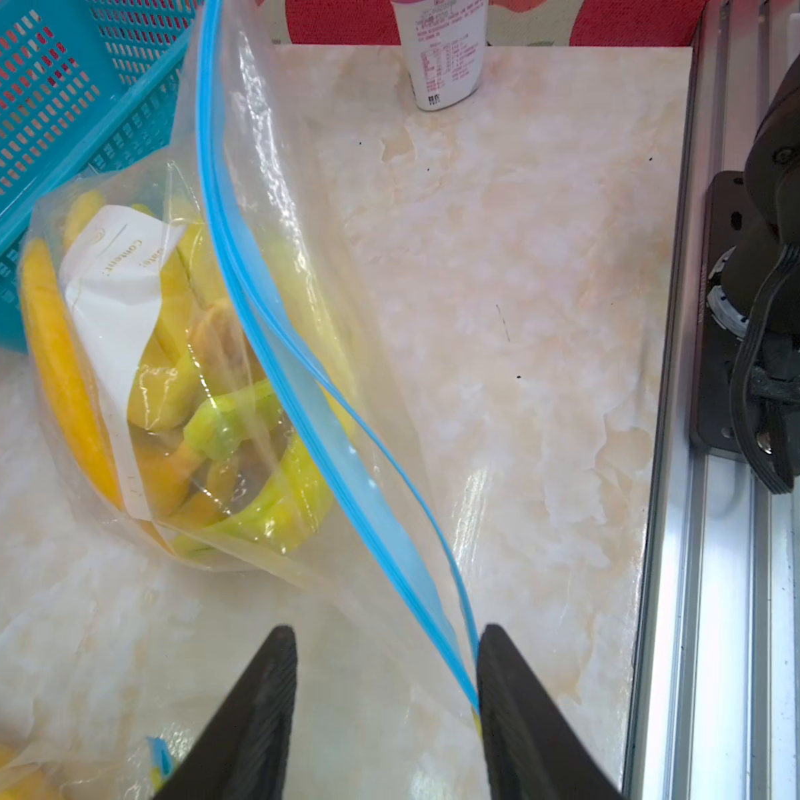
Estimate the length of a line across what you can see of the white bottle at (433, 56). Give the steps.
True span ≈ 6.8 cm
Edges: (405, 56), (483, 56)
Apparent span = 483 - 405 = 78 px
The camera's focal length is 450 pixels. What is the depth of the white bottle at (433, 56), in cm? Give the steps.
Distance from the camera = focal length × true span / apparent span = 450 × 6.8 / 78 = 39.2 cm
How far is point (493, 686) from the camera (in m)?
0.081
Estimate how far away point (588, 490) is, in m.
0.254
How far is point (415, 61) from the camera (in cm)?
37.4
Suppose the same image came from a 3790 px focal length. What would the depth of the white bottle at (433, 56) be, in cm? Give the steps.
Distance from the camera = focal length × true span / apparent span = 3790 × 6.8 / 78 = 330.4 cm
